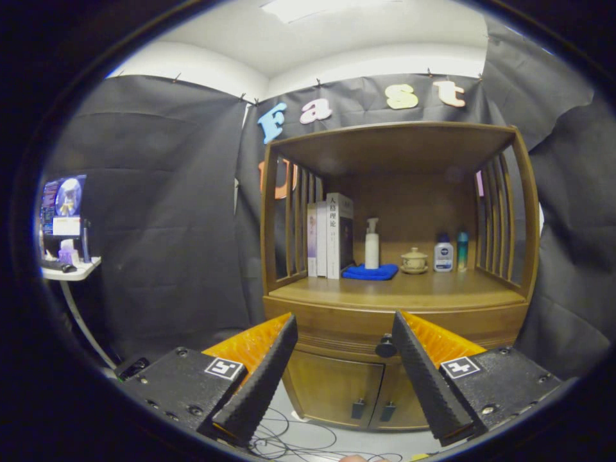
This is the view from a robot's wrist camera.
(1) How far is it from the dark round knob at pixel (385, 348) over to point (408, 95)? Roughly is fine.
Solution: 147 cm
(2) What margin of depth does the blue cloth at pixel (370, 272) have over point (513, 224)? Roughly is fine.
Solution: 26 cm
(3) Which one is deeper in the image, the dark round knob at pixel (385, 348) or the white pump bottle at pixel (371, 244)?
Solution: the white pump bottle
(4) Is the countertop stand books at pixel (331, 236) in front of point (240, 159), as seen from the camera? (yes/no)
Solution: yes
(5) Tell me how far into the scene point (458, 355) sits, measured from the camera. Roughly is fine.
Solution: 6 cm
